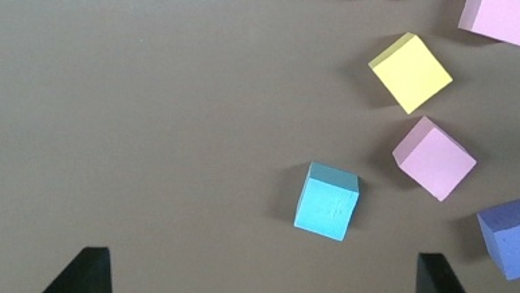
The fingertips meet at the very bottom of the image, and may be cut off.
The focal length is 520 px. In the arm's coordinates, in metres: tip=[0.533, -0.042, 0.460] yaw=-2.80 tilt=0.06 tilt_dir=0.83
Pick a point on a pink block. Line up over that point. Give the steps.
Pink block: at (429, 156)
Going straight down, the gripper lands at: (309, 88)
Offset right in the picture ~ 0.131 m
Offset up in the picture ~ -0.069 m
Picture right, in the arm's axes = (cos(yaw), sin(yaw)) = (cos(-2.80), sin(-2.80)) = (-0.942, -0.335)
Picture up, in the arm's axes = (-sin(yaw), cos(yaw)) = (0.335, -0.942)
Move = offset right * picture right + offset up * picture up = 0.131 * (-0.942, -0.335) + (-0.069) * (0.335, -0.942) = (-0.147, 0.021) m
Target = tip + move = (0.533, -0.042) + (-0.147, 0.021) = (0.386, -0.021) m
Length of the move = sqrt((-0.147)**2 + 0.021**2) = 0.148 m
Lined up before moving (within 0.02 m)? 0.148 >= 0.02, so no
